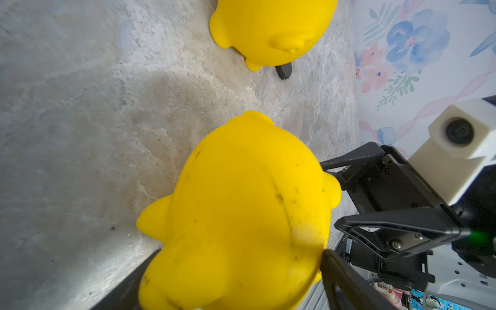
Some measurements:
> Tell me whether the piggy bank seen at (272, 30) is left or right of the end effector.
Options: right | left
right
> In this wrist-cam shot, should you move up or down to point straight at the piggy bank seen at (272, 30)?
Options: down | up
up
